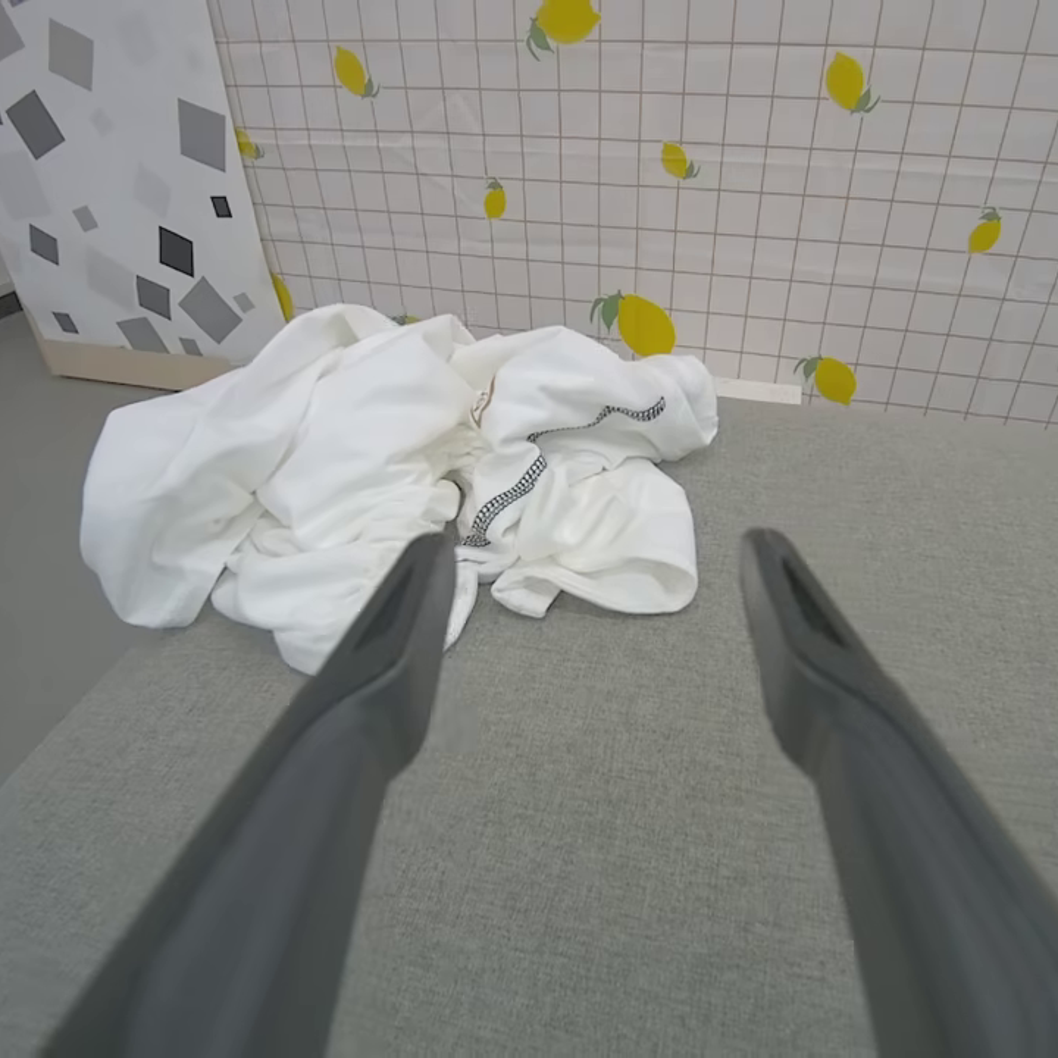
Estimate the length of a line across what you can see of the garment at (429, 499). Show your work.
Real span ≈ 26.4 cm
Opposite edges: (89, 463), (693, 527)
Span in the image = sqrt((693 - 89)^2 + (527 - 463)^2) = 607 px
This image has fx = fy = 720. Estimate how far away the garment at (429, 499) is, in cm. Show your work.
Distance from the camera = focal length * real span / span in the image = 720 * 26.4 / 607 = 31.3 cm
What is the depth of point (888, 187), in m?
0.800
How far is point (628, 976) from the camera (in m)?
0.193
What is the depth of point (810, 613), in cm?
9.1
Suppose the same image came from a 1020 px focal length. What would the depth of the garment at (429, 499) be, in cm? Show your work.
Distance from the camera = focal length * real span / span in the image = 1020 * 26.4 / 607 = 44.4 cm
